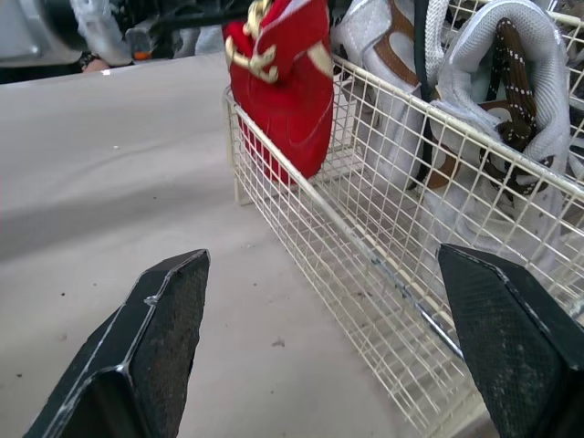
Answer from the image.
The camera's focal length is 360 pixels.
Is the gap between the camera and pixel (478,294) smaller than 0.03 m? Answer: No
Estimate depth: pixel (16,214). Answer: Its depth is about 30.8 cm.
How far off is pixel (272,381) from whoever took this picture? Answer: 20.9 cm or so.
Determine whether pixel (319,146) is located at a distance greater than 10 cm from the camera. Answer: Yes
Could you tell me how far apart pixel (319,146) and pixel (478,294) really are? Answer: My estimate is 16.7 cm.
